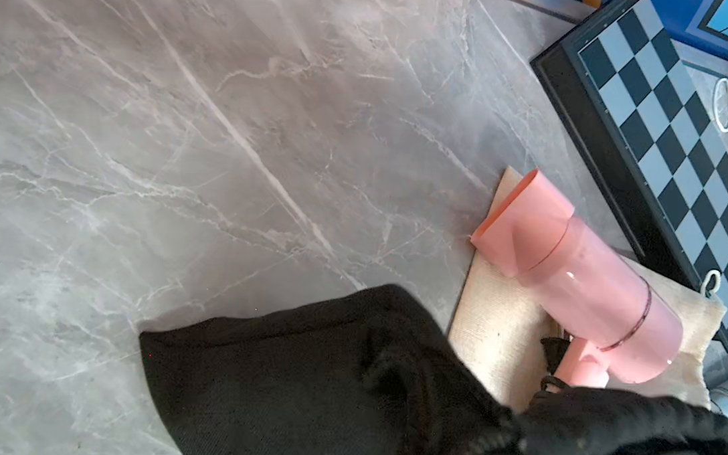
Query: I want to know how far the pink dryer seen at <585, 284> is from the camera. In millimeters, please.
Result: From the viewpoint of this photo, the pink dryer seen at <585, 284> is 287 mm away.
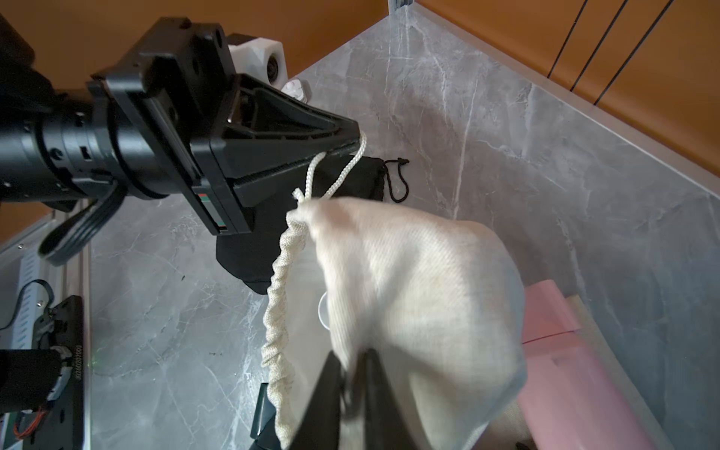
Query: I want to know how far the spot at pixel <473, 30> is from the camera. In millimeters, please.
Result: From the viewpoint of this photo, the spot at pixel <473, 30> is 447 mm away.
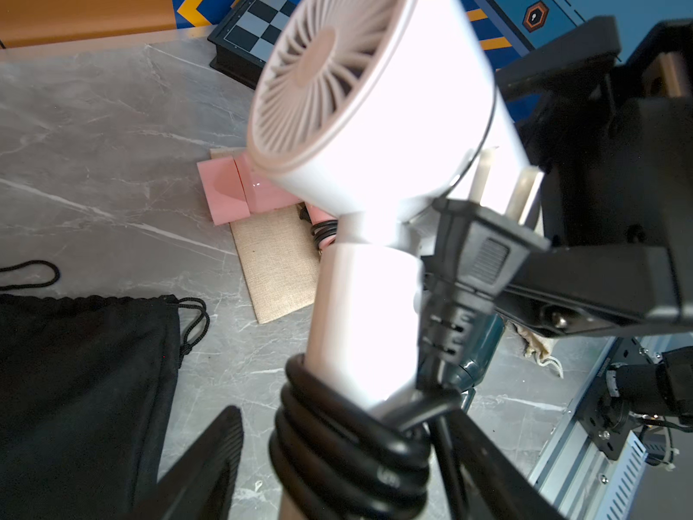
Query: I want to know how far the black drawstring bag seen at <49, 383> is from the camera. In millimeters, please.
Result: From the viewpoint of this photo, the black drawstring bag seen at <49, 383> is 213 mm away.
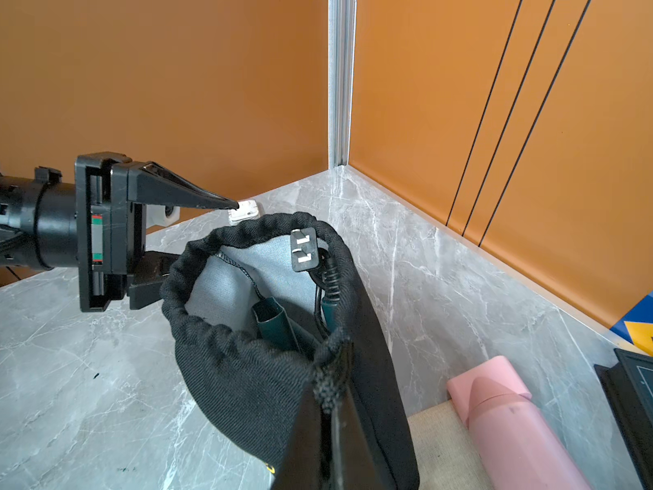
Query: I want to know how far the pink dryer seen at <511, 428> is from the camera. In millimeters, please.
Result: From the viewpoint of this photo, the pink dryer seen at <511, 428> is 232 mm away.
